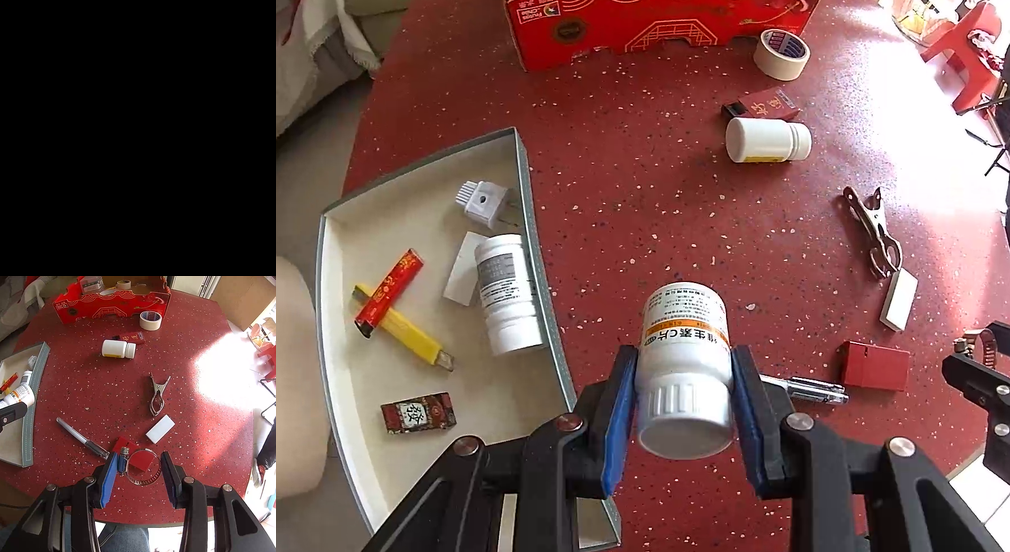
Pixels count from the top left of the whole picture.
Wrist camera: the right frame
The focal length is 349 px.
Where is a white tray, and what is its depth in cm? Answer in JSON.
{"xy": [409, 222], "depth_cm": 21.9}
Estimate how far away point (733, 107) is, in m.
0.279
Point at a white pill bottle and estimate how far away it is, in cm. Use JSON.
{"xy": [683, 330], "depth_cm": 10.9}
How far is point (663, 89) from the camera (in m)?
0.286
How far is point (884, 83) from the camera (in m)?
0.338
